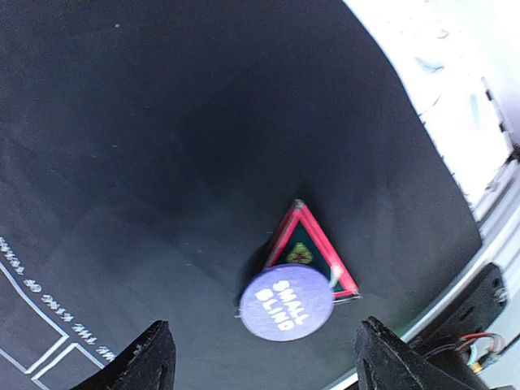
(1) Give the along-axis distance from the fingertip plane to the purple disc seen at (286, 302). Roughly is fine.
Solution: 3 centimeters
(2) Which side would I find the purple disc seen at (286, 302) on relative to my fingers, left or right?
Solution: right
